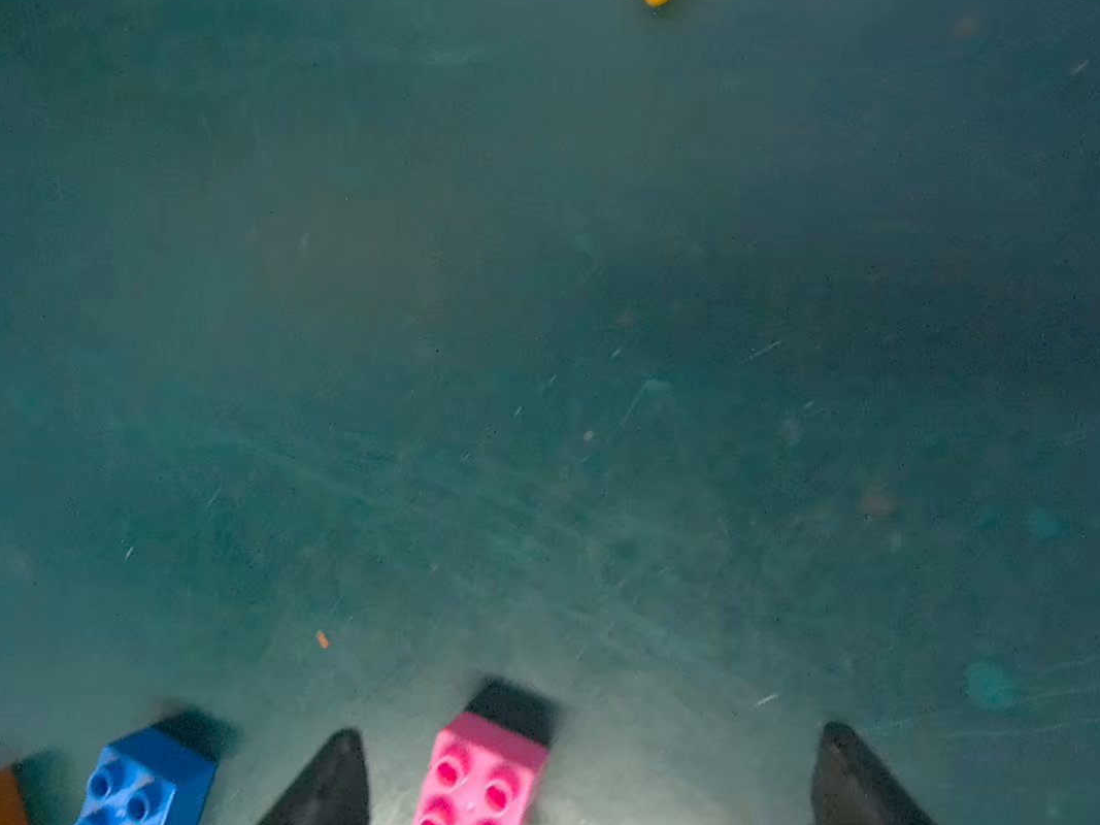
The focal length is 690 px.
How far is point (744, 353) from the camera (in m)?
0.232
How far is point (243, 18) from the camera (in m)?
0.293
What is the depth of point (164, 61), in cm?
29.8
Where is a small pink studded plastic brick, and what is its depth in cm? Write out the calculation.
Position in the image: (489, 764)
Endpoints: (424, 782), (526, 814)
Size in the image = sqrt((526 - 424)^2 + (814 - 782)^2) = 107 px
Physical size ≈ 3.2 cm
Distance = focal length * physical size / size in the image = 690 * 3.2 / 107 = 20.6 cm
